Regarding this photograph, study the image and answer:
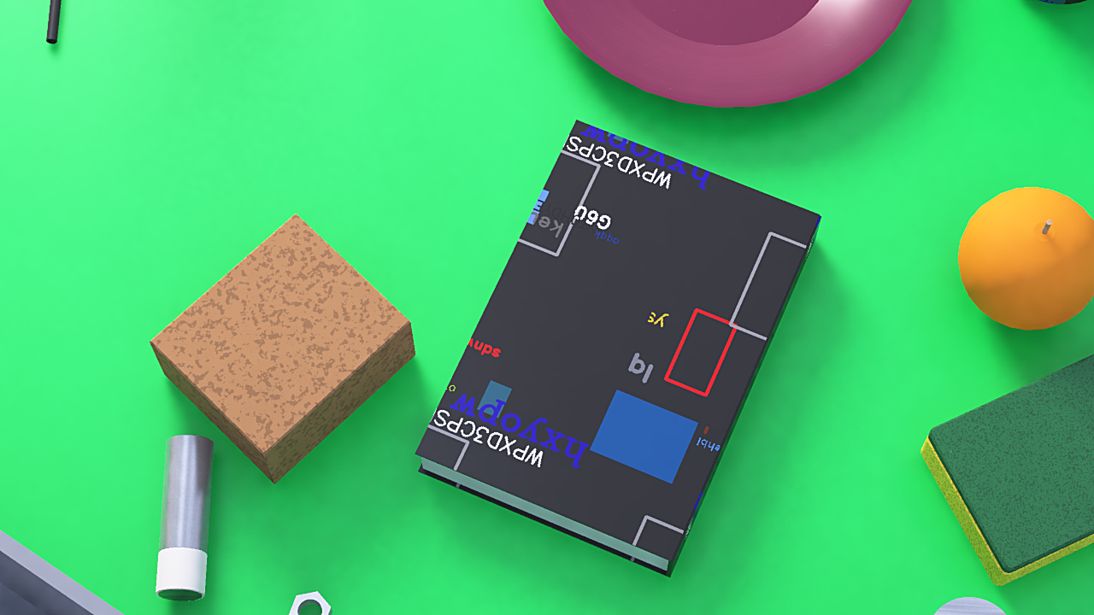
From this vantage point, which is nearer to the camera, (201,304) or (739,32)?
(201,304)

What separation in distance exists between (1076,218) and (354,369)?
1.064 feet

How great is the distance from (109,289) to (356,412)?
0.131m

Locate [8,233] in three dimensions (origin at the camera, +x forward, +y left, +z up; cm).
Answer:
(104.7, 25.2, 3.5)

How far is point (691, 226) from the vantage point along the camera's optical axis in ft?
3.345

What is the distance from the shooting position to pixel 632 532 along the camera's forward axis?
38.01 inches

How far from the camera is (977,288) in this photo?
99.8 centimetres

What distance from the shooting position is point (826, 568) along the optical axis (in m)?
0.986

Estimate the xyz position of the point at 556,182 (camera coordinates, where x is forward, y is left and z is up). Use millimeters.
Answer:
(1028, -4, 57)

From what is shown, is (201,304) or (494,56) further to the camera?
(494,56)

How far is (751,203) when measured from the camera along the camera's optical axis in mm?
1024

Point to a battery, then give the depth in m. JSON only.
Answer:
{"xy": [185, 518], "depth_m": 0.973}

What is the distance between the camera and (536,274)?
3.316ft

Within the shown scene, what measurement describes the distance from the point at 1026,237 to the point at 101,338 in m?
0.419

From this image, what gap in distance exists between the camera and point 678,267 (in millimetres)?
1012

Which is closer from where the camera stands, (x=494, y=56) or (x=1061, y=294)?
(x=1061, y=294)

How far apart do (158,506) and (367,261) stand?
0.149 meters

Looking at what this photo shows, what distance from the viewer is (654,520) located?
0.967 m
